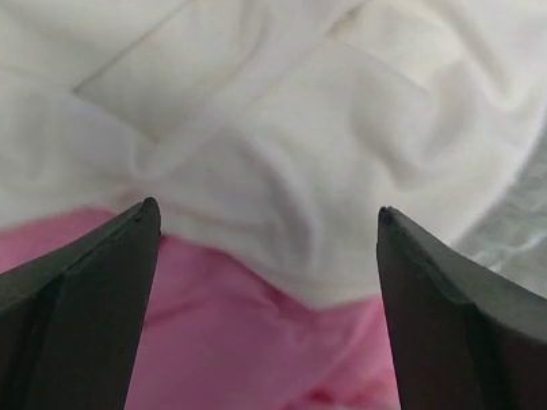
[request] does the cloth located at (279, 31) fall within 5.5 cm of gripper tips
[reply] No
